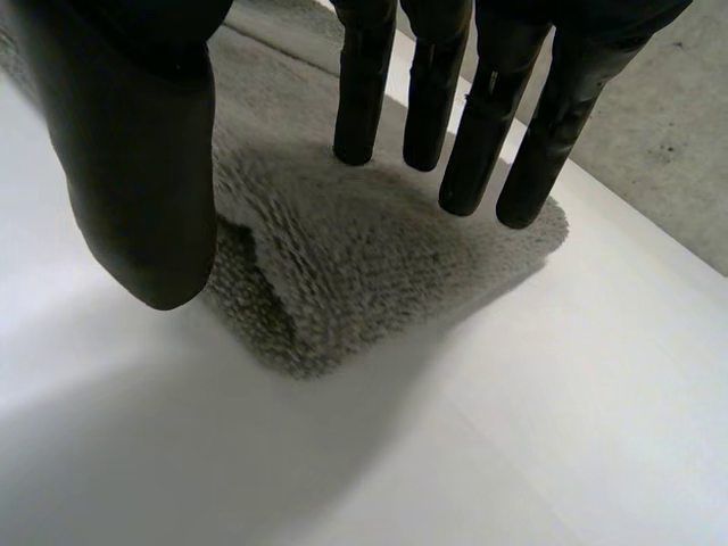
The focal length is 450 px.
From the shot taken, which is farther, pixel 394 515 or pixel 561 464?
pixel 561 464

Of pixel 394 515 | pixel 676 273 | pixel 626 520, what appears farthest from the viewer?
pixel 676 273

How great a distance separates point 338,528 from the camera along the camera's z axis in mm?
113

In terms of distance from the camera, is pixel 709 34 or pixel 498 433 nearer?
pixel 498 433

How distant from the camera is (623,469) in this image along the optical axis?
0.179 m

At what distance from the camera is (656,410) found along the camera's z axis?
222 mm

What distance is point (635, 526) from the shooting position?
0.160m

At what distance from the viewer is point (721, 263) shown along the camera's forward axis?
0.538 m

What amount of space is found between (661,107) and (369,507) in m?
0.612

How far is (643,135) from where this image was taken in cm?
55.6

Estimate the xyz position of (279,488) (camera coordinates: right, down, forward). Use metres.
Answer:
(-0.021, 0.056, 0.114)

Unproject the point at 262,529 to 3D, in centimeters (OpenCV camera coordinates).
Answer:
(-2.3, 6.1, 10.5)

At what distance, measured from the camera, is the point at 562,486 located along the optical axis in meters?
0.157

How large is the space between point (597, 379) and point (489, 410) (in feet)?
0.267

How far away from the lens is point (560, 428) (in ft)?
0.586

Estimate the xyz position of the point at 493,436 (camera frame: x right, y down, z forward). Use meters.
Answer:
(0.047, 0.060, 0.159)

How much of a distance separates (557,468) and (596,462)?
0.024m

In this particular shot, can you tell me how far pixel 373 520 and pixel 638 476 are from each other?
127 mm

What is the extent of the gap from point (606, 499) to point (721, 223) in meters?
0.522

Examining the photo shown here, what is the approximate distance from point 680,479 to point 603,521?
0.065 meters

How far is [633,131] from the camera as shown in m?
0.562

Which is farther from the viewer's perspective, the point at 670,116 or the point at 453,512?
the point at 670,116

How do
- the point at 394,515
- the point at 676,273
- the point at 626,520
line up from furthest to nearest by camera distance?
the point at 676,273, the point at 626,520, the point at 394,515
